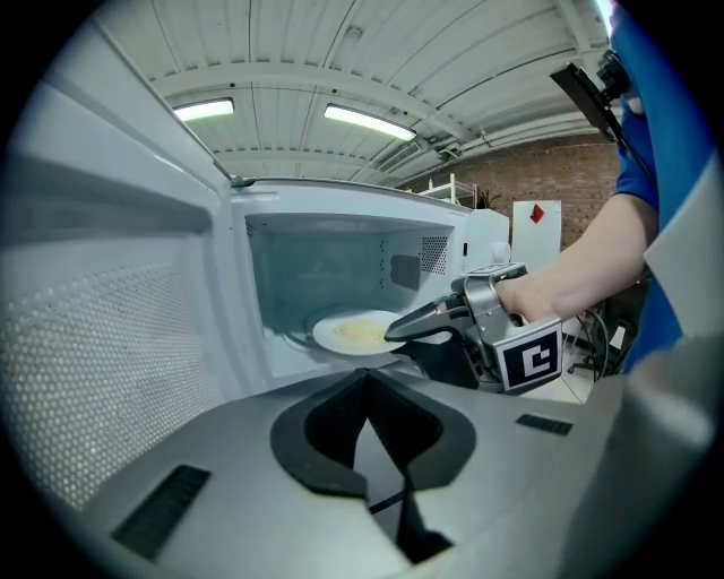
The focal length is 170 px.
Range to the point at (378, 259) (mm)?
473 mm.
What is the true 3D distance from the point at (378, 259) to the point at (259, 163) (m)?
3.819 m.
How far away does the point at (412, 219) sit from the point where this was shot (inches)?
7.8 in.
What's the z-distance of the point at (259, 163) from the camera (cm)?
263.1 cm.
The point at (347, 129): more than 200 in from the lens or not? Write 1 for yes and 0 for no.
0
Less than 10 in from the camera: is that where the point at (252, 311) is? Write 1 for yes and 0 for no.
1
